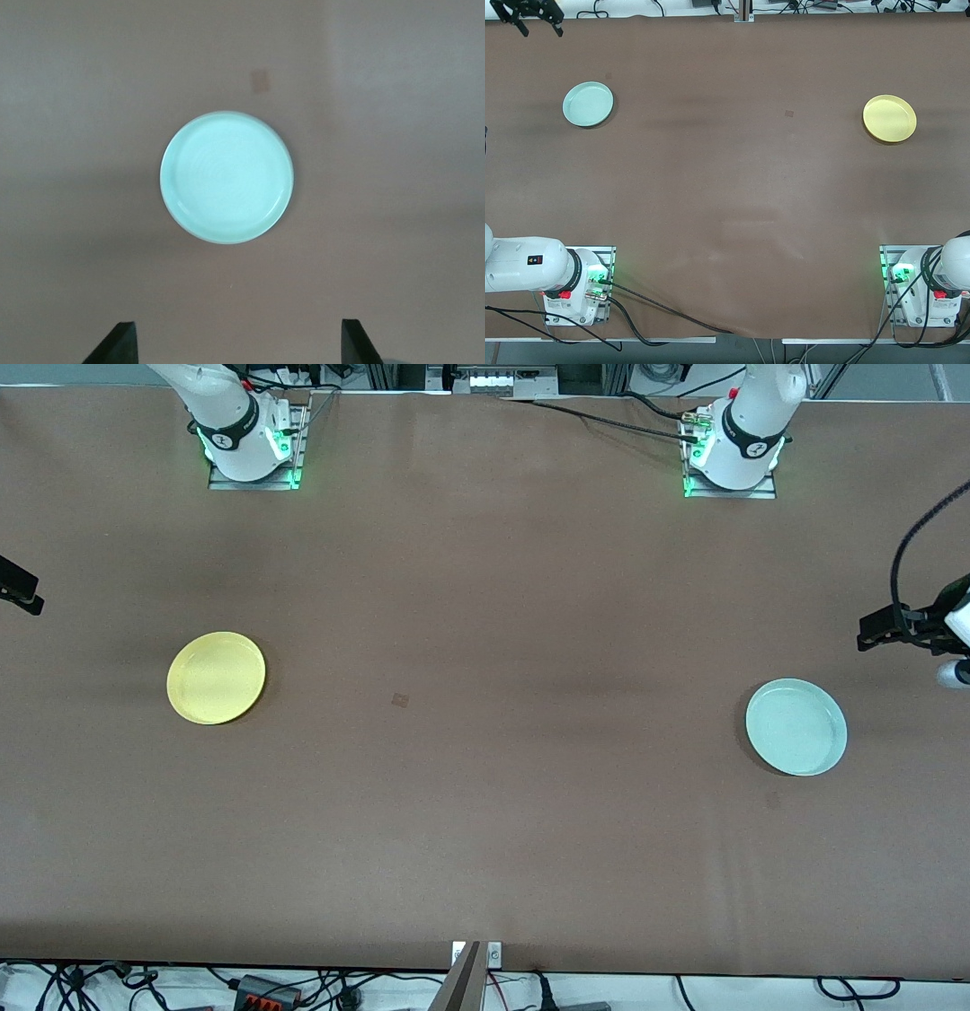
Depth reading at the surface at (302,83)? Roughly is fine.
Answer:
47 cm.
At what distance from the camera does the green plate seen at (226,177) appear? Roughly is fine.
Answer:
50 cm.
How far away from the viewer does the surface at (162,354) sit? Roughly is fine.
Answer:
56 cm.
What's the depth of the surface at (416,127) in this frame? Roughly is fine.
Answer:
48 cm.
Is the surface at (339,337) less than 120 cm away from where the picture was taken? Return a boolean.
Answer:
True
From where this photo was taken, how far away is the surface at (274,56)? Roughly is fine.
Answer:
47 cm.
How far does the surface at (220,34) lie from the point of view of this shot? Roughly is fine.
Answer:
47 cm.
